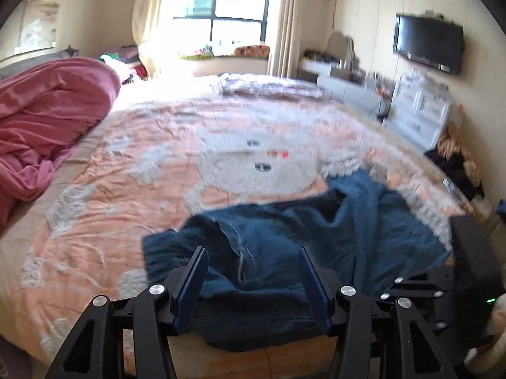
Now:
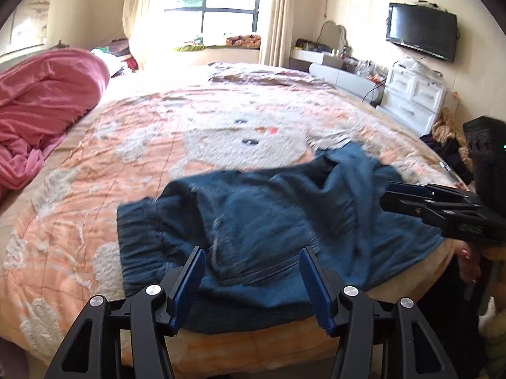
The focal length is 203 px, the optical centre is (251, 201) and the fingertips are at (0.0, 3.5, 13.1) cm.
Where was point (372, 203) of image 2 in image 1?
[377, 232]
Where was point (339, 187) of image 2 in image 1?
[346, 220]
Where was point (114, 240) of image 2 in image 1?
[138, 267]
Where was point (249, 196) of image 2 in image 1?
[265, 228]
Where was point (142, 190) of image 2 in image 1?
[160, 216]
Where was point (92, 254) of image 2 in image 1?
[116, 279]
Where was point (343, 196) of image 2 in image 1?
[350, 229]
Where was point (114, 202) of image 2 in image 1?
[134, 228]
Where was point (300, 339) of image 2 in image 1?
[308, 356]
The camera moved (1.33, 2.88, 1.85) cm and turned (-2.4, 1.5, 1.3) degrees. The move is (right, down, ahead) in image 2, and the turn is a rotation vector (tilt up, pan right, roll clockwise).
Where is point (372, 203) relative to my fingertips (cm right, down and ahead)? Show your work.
In image 1: (377, 232)
Lens distortion: too large to triangulate
Estimated depth ~ 24.3 cm
Right of the camera ~ 16.7 cm
Down from the camera ~ 0.2 cm
Offset = (right, down, depth) - fingertips = (16.7, 0.2, 24.3) - (0.0, 3.5, 13.1) = (16.7, -3.3, 11.2) cm
Is that point where the fingertips would close? no
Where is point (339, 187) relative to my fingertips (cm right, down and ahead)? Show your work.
In image 1: (346, 220)
Lens distortion: too large to triangulate
Estimated depth ~ 23.1 cm
Right of the camera ~ 10.7 cm
Down from the camera ~ -1.7 cm
Offset = (right, down, depth) - fingertips = (10.7, -1.7, 23.1) - (0.0, 3.5, 13.1) = (10.7, -5.2, 10.0) cm
Is that point where the fingertips would close? no
